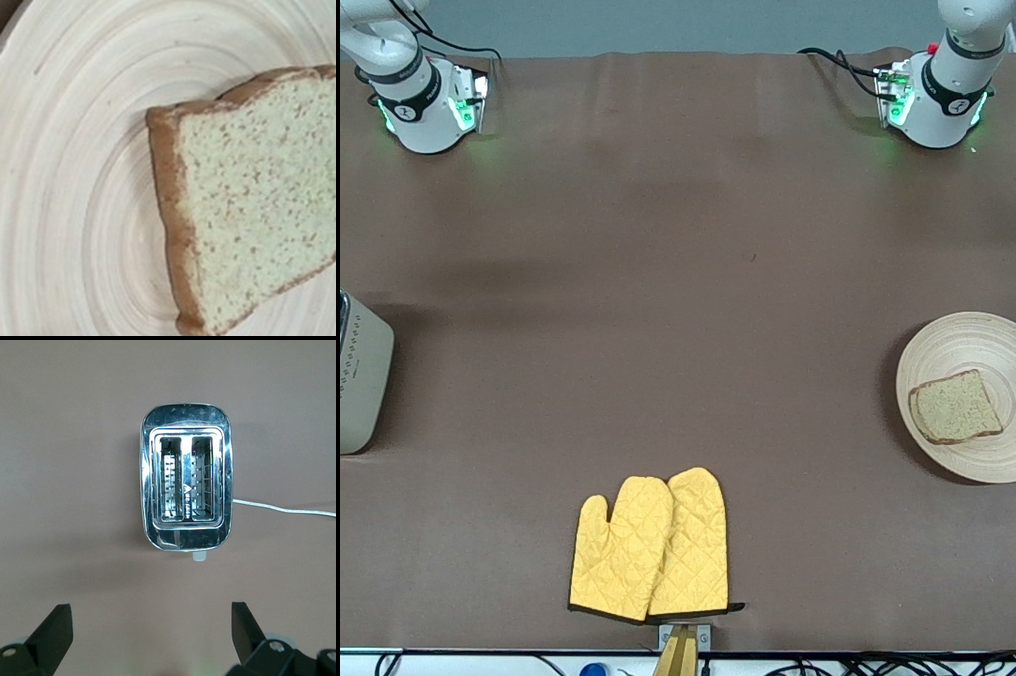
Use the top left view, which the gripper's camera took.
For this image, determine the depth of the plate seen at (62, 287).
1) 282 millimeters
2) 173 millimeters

1)

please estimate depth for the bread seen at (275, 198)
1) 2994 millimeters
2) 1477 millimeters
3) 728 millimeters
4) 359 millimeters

4)

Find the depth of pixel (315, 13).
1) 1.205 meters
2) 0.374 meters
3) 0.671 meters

2)

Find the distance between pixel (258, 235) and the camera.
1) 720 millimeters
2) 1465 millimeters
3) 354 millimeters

3)

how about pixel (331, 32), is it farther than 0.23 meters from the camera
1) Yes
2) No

1)

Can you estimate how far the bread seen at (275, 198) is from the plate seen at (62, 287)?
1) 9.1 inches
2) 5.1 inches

2)

